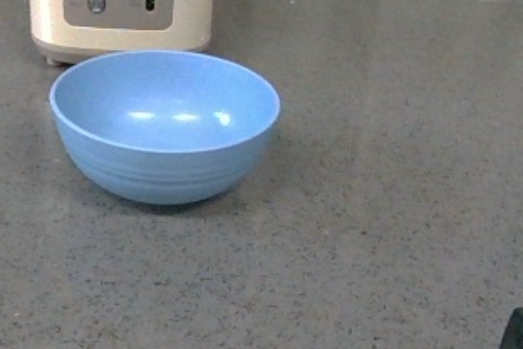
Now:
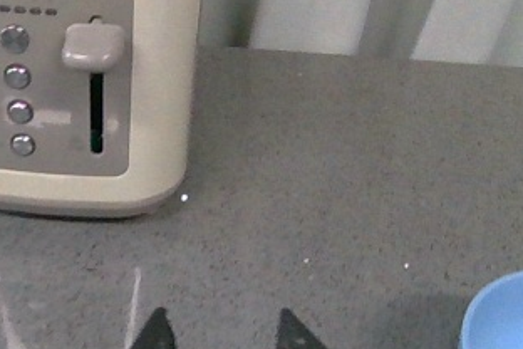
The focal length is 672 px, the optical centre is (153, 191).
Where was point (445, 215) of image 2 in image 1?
[404, 77]
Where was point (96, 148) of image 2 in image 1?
[149, 6]
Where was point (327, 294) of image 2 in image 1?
[317, 111]
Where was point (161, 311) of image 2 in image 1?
on the gripper
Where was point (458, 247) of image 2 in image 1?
[413, 92]
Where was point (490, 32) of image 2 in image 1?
out of view
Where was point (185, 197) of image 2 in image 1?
hidden
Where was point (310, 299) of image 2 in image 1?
[305, 112]
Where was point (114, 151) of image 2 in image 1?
[163, 9]
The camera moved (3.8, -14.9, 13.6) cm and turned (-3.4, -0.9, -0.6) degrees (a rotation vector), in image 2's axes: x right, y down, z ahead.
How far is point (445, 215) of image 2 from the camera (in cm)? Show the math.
In image 1: (404, 77)
Lens distortion: small
Corrected for the turn = (404, 77) rotated by (3.4, 0.9, 0.6) degrees = (421, 37)
Shift in y = 37 - 215 = -178 px
Pixels from centre = 37 - 191 = -154 px
Depth = (focal length * move down - pixels from centre * move ahead) / shift = (672 * (-14.9) - (-154) * 13.6) / (-178) = (-10012.8 - (-2094.4)) / (-178) = -7918.4 / (-178) = 44.5 cm
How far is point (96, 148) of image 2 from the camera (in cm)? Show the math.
In image 1: (149, 6)
Lens distortion: small
Corrected for the turn = (149, 6) rotated by (3.4, 0.9, 0.6) degrees = (162, -38)
Shift in y = -38 - 148 = -186 px
Pixels from centre = -38 - 191 = -229 px
Depth = (focal length * move down - pixels from centre * move ahead) / shift = (672 * (-14.9) - (-229) * 13.6) / (-186) = (-10012.8 - (-3114.4)) / (-186) = -6898.4 / (-186) = 37.1 cm
